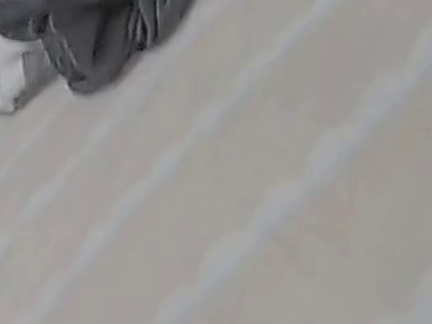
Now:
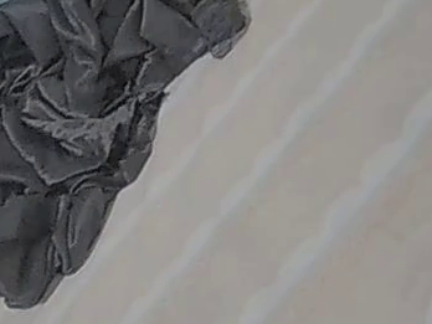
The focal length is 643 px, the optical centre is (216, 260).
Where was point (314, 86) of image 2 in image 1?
out of view
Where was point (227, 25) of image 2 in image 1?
out of view
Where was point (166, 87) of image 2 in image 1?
out of view
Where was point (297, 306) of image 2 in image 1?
out of view
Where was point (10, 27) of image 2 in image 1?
out of view
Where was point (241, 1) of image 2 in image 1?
out of view
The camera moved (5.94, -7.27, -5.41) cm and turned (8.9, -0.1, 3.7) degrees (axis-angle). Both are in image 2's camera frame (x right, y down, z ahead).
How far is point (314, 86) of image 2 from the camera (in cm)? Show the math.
Match in image 1: out of view, so can't triangulate
Depth by eye ~ 35.0 cm
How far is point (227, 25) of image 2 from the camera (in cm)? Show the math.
Match in image 1: out of view, so can't triangulate
Depth by eye ~ 45.1 cm
